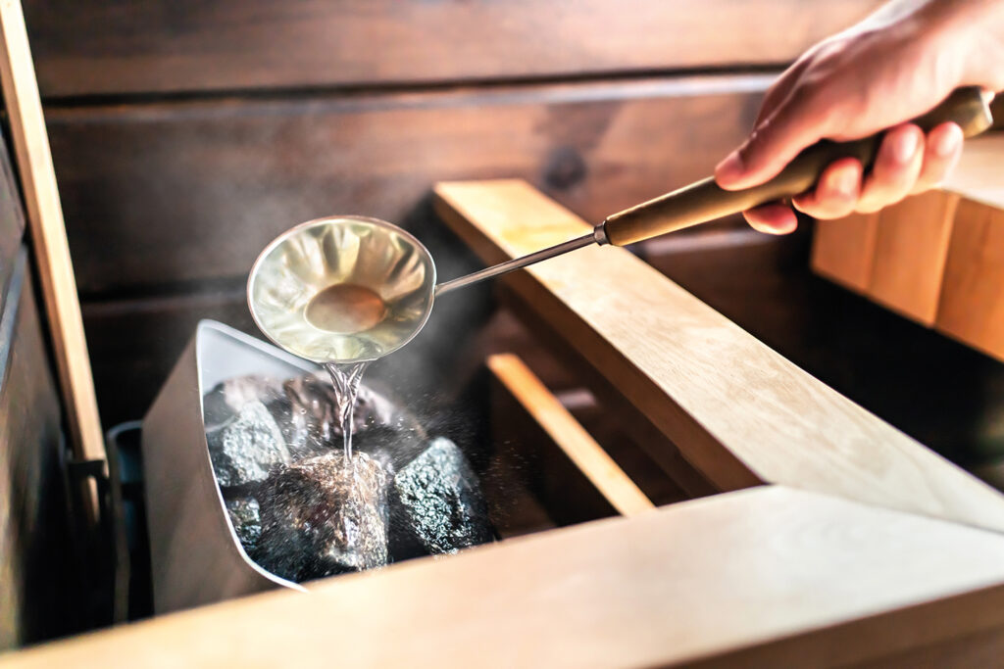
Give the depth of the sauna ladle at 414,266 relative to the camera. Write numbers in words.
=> twenty-nine inches
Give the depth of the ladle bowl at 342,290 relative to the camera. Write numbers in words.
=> twenty-nine inches
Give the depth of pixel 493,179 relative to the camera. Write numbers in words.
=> thirty-nine inches
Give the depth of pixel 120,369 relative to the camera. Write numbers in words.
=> thirty-seven inches
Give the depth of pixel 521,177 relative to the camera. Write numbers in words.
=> forty inches
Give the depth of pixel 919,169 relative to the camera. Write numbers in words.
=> twenty-four inches
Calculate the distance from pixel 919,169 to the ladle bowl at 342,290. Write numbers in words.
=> twelve inches
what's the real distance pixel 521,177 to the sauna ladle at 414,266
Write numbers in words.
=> twelve inches
